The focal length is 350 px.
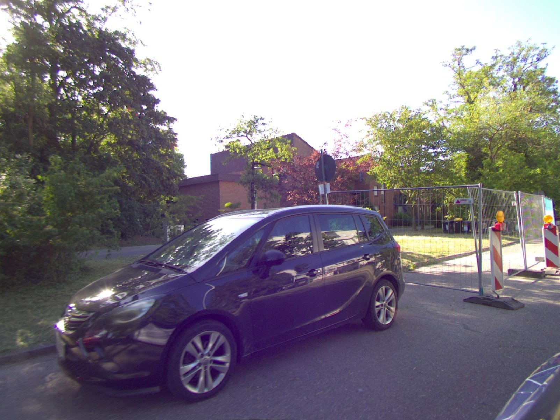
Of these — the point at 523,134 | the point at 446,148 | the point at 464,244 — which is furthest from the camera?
the point at 446,148

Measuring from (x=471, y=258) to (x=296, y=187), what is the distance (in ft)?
20.9

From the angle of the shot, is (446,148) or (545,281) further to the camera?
(446,148)

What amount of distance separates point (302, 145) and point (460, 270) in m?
24.0

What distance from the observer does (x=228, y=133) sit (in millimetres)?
13620

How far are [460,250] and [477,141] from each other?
57.6 feet

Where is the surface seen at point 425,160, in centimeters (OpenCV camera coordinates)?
(1197, -398, 2956)

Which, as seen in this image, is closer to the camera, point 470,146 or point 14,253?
point 14,253

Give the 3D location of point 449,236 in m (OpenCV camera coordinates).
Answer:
(9.65, 1.45, 20.58)

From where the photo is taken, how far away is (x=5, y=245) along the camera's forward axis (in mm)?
6230

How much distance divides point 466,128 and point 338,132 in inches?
724

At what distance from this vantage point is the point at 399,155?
26016 mm

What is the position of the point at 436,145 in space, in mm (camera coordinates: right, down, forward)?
(13338, -5297, 30622)

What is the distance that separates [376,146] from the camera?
26.6m

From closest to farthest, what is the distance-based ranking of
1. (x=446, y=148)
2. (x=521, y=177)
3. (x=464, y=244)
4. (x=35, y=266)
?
1. (x=35, y=266)
2. (x=464, y=244)
3. (x=521, y=177)
4. (x=446, y=148)

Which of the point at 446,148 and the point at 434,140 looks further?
the point at 446,148

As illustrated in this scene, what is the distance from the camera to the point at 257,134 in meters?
14.5

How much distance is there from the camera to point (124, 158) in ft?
59.2

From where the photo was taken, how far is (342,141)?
1189cm

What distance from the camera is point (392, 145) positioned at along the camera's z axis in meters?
27.4

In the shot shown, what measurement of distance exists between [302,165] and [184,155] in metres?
37.2

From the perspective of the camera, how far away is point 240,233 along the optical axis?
11.5ft

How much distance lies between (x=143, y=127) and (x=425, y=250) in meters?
14.8
